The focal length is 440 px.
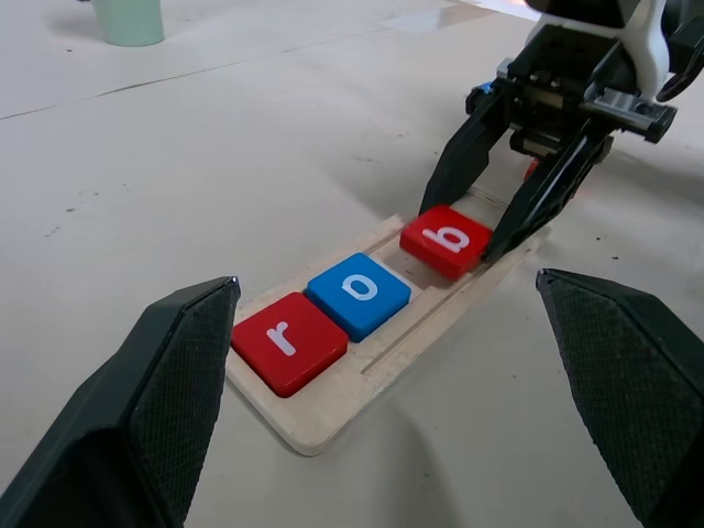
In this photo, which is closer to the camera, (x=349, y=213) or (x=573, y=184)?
(x=573, y=184)

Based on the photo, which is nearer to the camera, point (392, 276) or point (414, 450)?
point (414, 450)

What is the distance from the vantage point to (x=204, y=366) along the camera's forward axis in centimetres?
8.0

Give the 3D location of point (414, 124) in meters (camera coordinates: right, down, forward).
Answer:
(0.042, -0.097, 0.301)

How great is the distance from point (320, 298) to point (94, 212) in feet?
0.398

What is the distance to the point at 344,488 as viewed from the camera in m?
0.126

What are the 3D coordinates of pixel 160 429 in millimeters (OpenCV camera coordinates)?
(-28, 24, 63)

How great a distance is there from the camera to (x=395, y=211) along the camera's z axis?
0.742 feet

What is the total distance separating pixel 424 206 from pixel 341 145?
90 mm

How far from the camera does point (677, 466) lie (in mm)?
61

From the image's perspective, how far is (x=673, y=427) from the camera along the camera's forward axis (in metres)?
0.061

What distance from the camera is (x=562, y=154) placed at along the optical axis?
0.185 meters

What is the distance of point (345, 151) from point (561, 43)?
127 millimetres

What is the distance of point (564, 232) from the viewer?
0.745ft

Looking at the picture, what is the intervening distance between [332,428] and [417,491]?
0.101ft

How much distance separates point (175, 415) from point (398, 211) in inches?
6.87

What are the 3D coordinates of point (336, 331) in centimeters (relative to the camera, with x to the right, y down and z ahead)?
(-0.6, 2.4, 15.6)

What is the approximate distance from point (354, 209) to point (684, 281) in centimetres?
16.4

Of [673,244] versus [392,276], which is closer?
[392,276]

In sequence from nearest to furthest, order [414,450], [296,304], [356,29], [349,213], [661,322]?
[661,322] < [414,450] < [296,304] < [349,213] < [356,29]

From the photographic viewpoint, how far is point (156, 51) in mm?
365

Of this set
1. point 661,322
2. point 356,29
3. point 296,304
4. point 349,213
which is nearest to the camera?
point 661,322

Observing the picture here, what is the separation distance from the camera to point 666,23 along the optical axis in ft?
0.616
